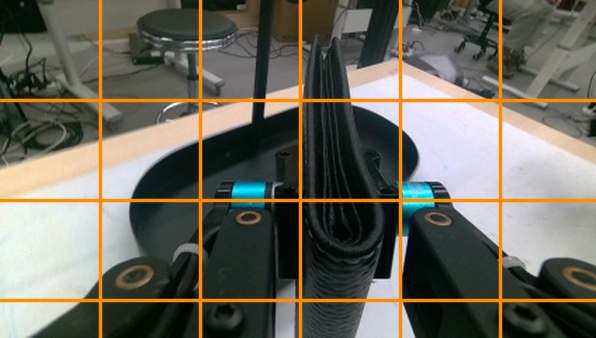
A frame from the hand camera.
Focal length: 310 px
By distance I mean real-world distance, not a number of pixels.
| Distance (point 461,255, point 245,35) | 106 inches. |
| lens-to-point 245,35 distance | 98 inches. |
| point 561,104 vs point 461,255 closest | Point 461,255. |
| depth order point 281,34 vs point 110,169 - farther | Point 281,34. |
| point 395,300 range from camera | 9 inches. |
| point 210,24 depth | 40 inches. |
